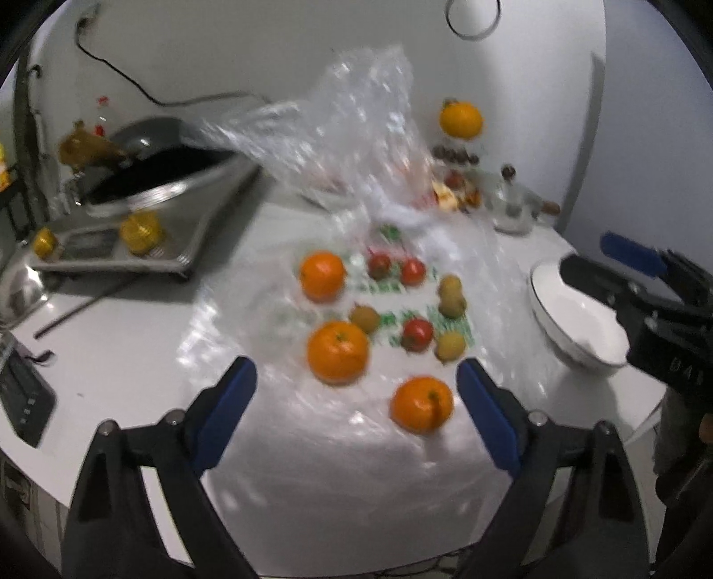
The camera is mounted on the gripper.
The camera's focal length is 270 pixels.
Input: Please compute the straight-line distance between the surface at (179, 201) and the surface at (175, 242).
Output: 8.0 cm
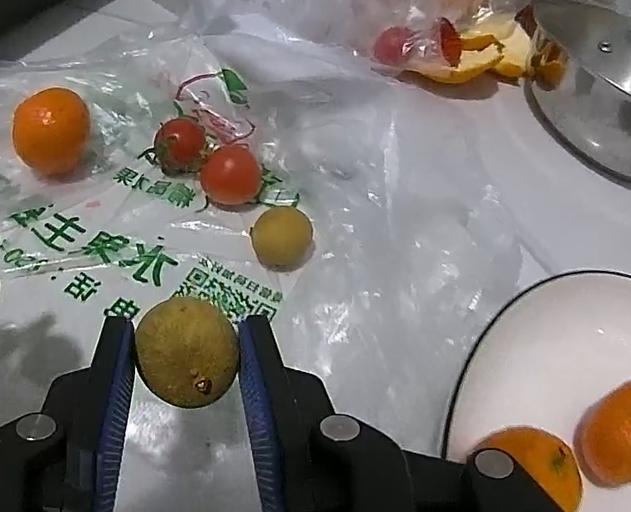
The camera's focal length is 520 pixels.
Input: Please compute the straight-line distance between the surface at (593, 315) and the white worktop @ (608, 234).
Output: 9.2 cm
